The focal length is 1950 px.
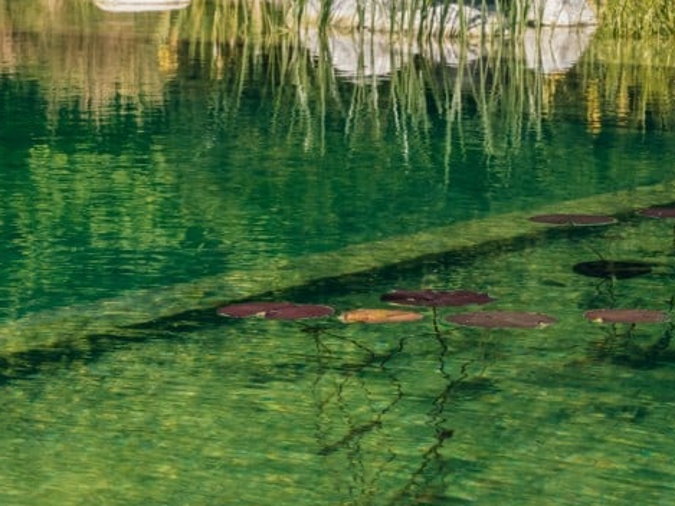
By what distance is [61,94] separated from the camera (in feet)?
22.1

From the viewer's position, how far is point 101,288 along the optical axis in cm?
370

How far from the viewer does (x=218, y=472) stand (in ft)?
8.49

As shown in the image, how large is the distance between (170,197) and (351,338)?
4.79 ft

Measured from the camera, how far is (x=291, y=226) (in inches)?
169

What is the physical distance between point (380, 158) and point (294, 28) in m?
3.75

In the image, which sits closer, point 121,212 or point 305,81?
point 121,212

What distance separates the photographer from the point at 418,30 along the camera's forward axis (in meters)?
8.41

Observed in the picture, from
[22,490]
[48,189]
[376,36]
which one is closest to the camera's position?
[22,490]

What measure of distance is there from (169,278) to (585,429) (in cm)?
124

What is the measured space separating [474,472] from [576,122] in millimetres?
3472

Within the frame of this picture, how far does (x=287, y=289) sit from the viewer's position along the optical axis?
3.70 metres

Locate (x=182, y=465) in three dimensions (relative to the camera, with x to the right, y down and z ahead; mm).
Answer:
(-206, 282, 2619)

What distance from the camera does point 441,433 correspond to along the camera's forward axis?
274 centimetres

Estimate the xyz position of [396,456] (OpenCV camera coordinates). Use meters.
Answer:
(0.08, 0.27, 2.64)

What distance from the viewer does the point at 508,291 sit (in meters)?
3.66

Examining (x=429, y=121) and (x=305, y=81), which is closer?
(x=429, y=121)

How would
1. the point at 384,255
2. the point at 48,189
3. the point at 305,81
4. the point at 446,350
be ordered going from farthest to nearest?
the point at 305,81 > the point at 48,189 > the point at 384,255 > the point at 446,350

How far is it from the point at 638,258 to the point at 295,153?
1579mm

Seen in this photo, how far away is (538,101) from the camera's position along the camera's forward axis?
6.47 m

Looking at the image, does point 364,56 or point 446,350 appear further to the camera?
point 364,56

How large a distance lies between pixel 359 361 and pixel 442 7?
18.7 feet

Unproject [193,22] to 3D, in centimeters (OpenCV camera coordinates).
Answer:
(-73, -117, 987)
